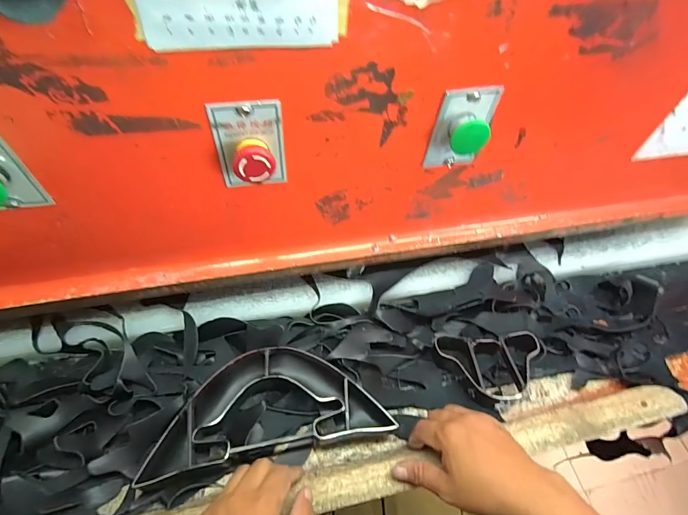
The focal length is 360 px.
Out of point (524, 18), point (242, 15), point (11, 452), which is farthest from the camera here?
point (11, 452)

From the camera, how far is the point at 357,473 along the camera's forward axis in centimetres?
37.5

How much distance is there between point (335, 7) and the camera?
25.8 cm

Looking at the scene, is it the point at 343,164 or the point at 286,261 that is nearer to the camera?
the point at 343,164

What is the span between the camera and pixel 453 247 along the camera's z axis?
1.693 ft

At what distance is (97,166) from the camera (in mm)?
326

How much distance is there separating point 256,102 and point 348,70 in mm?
80

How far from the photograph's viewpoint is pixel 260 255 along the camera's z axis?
0.463m

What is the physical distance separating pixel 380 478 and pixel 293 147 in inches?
13.49

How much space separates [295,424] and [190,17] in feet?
1.310

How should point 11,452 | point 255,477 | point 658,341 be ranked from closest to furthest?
point 255,477 < point 11,452 < point 658,341

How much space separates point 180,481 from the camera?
37.0 cm

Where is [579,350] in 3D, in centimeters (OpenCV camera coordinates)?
(31.8, 12.5, 49.1)

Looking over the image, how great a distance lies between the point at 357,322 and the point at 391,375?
81 mm

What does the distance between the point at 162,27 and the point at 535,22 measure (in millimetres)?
289

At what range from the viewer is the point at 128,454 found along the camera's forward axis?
1.254 ft

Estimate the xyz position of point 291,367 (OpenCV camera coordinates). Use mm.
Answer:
(-66, 139, 455)

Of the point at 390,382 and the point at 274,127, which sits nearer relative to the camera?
the point at 274,127

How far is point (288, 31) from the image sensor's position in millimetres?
263

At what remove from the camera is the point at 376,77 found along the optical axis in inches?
12.22

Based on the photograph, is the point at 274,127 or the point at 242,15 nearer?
the point at 242,15

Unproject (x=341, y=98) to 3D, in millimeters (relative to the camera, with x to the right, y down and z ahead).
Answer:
(-2, -139, 318)

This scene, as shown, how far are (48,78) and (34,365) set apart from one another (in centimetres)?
37.0
